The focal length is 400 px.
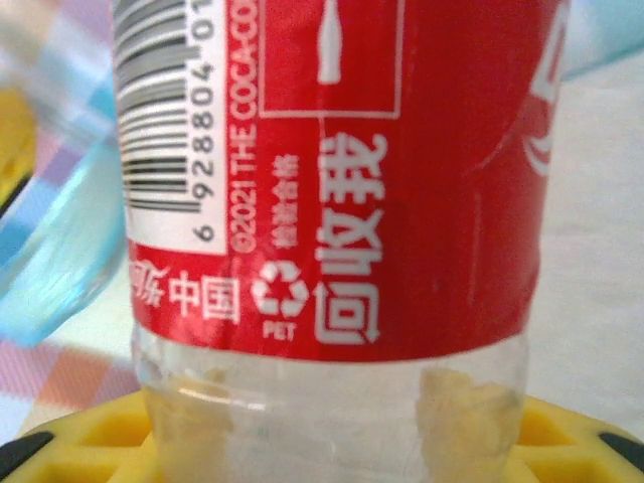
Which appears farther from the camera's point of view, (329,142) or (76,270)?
(76,270)

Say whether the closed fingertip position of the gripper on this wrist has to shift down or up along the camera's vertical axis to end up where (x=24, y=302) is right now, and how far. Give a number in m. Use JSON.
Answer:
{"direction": "down", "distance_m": 0.027}

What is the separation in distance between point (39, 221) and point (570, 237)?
504mm

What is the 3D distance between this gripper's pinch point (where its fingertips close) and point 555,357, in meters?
0.279

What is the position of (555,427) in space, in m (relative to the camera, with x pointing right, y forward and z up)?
(0.040, 0.065, -0.031)

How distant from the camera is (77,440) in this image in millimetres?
61

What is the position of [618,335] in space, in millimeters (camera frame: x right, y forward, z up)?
(214, 278, -66)

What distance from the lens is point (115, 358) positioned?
1.728 feet

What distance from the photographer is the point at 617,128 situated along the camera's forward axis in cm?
35.2

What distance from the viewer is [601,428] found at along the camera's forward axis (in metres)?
0.064

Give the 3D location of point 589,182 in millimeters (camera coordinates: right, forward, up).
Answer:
(240, 346, 53)

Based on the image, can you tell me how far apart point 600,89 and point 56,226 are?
0.566 m

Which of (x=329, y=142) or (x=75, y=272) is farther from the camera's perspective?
(x=75, y=272)

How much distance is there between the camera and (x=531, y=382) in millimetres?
302

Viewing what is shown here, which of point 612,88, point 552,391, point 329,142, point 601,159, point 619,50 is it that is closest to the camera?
point 329,142

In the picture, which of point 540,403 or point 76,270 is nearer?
point 540,403

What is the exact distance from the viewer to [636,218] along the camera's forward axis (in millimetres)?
306

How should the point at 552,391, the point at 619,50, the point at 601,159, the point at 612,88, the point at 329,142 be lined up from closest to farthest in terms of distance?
the point at 329,142
the point at 552,391
the point at 601,159
the point at 612,88
the point at 619,50

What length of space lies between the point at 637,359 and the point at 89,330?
0.524 m

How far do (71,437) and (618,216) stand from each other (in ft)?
1.256

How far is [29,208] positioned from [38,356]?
16.15 inches

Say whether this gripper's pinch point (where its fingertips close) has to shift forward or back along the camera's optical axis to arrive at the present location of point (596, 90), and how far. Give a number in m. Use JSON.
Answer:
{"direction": "forward", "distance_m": 0.294}

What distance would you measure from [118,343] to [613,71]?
0.623 metres

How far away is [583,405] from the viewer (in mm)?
273

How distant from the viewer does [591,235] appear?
324mm

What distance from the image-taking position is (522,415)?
0.070m

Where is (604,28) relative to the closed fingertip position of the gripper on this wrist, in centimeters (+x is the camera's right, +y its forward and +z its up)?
(28.4, 29.8, 24.9)
